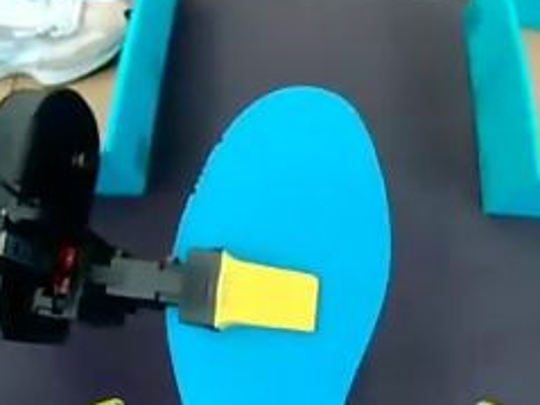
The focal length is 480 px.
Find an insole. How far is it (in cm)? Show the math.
Position in the image: (292, 195)
Edges: (167, 323), (360, 360)
Size in pixels = √((360 − 167)² + (360 − 323)²) = 197 px
Actual size ≈ 7.6 cm
Depth = focal length × actual size ÷ size in pixels = 480 × 7.6 ÷ 197 = 18.5 cm
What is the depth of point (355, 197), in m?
0.199
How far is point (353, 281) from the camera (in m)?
0.188
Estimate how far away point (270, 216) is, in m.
0.193
